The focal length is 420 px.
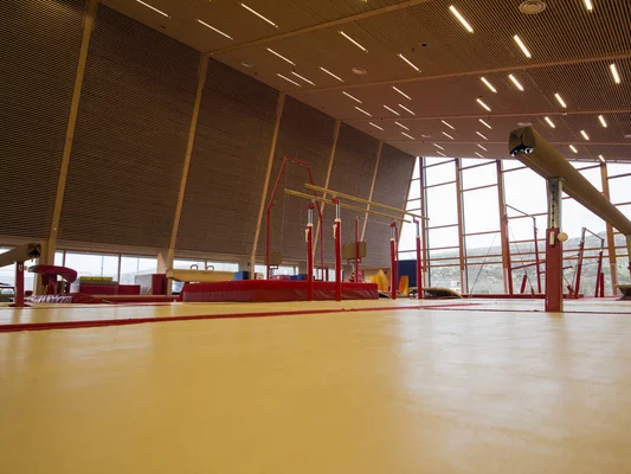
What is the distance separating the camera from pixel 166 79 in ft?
39.5

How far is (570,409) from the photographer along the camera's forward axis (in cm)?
58

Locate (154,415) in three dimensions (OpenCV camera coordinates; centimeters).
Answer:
(-22, 25, 59)

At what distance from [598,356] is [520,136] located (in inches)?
101

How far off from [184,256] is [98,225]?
359cm

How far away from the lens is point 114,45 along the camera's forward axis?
10.9 m

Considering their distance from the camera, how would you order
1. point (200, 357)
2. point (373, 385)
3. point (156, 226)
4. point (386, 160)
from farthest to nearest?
point (386, 160), point (156, 226), point (200, 357), point (373, 385)

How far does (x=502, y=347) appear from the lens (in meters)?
1.30

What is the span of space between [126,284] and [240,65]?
7.64m

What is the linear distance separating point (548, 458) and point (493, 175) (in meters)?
19.8

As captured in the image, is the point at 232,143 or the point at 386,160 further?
the point at 386,160

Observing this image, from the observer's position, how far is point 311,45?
34.1 ft

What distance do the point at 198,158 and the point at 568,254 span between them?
52.0 ft

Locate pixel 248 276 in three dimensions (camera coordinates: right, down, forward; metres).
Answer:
(-2.19, 1.29, 13.87)

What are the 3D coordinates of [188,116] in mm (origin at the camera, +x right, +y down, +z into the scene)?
(-3756, -3570, 12691)

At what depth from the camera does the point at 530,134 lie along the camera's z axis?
321 cm

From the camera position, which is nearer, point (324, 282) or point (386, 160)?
point (324, 282)

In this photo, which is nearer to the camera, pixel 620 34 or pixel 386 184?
pixel 620 34

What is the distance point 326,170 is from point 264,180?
310cm

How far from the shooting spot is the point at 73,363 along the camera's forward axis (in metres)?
1.09

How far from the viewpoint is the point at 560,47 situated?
821 centimetres

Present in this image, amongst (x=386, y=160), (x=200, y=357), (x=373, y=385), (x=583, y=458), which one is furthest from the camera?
(x=386, y=160)

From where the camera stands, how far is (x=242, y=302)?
266 inches
